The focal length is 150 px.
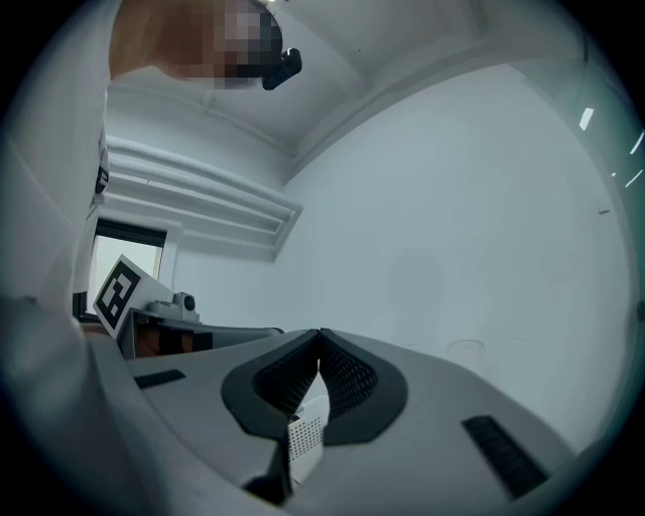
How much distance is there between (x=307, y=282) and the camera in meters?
1.12

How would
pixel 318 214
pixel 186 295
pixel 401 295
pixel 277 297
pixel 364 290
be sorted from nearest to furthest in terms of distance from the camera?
pixel 186 295
pixel 401 295
pixel 364 290
pixel 318 214
pixel 277 297

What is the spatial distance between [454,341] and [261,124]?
2.62 meters

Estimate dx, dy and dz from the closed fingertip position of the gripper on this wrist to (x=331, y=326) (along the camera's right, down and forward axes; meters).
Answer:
(0.052, 0.385, 0.808)

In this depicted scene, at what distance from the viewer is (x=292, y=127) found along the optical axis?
1609 mm

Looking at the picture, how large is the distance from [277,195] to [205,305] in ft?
3.57

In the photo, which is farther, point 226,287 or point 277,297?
point 277,297

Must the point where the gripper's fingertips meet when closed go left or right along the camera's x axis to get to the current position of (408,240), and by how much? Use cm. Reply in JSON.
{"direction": "right", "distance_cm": 40.8}

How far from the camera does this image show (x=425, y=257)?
0.60m

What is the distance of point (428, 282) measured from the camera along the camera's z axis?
1.908ft

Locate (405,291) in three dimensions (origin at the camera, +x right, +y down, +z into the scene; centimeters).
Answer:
(37.8, 16.2, 64.9)

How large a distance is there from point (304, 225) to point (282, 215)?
1.026 feet

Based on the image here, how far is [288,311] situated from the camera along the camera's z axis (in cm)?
123.9

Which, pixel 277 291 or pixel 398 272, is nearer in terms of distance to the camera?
pixel 398 272

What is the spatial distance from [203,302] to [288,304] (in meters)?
0.73

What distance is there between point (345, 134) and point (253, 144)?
3.575 feet

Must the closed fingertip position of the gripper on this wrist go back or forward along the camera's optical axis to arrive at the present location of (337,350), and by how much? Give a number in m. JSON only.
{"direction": "back", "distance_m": 0.023}

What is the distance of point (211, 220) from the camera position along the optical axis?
3.862ft

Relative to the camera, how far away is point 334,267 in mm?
968

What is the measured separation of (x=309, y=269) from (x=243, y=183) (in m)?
0.78

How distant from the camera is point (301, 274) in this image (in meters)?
1.19

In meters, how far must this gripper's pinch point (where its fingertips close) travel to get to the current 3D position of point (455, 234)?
0.71

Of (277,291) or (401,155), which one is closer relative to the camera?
(401,155)

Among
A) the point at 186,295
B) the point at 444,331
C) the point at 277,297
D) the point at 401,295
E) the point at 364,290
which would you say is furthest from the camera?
the point at 277,297

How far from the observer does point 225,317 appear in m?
1.13

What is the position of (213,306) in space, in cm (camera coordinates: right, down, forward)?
(-92.8, 41.9, 108.0)

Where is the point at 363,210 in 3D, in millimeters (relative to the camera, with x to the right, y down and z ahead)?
(232, -277, 865)
